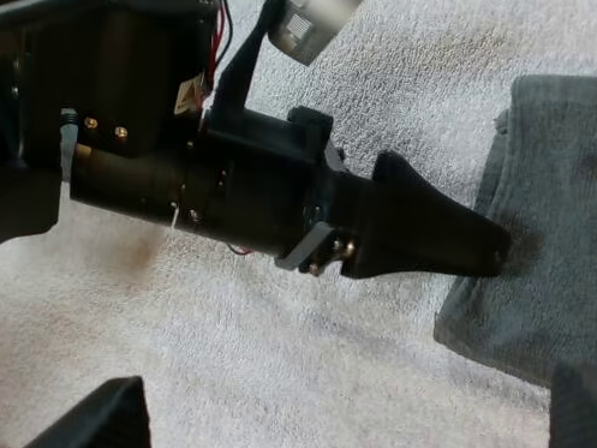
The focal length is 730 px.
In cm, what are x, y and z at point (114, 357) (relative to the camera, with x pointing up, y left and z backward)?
(-9.4, 13.0, -51.6)

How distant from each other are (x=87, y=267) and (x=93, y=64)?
13.39 inches

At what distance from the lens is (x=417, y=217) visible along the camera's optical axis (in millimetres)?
305

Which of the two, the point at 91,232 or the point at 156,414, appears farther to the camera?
the point at 91,232

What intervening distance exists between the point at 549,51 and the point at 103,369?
356 millimetres

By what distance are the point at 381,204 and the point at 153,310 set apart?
26.0 cm

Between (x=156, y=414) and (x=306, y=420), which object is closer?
(x=306, y=420)

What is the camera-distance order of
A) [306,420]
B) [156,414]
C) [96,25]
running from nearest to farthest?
[96,25] < [306,420] < [156,414]

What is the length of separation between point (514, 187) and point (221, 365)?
0.211 meters

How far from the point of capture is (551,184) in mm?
366

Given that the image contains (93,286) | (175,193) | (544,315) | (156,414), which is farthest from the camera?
(93,286)

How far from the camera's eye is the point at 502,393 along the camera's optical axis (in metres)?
0.361

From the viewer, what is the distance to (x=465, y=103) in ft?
1.356

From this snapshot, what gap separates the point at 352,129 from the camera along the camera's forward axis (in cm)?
45.2

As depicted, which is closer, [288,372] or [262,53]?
[288,372]

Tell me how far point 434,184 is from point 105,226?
0.874 ft

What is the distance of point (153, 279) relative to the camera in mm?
514

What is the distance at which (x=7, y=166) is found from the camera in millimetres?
256

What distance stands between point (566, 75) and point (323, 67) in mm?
157

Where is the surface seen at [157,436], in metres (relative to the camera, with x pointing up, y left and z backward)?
(-0.139, 0.092, -0.475)

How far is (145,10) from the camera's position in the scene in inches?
9.15

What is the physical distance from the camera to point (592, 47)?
381 mm

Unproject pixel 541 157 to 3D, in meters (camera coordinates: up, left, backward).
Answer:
(0.033, -0.123, -0.371)
